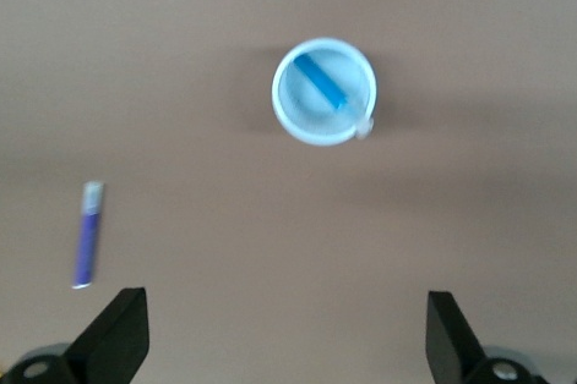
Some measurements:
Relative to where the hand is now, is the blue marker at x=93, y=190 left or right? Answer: left
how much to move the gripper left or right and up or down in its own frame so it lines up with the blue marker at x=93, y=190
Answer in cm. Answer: left 24.5, down 4.9
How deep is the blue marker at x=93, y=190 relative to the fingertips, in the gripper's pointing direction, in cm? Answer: 36.6
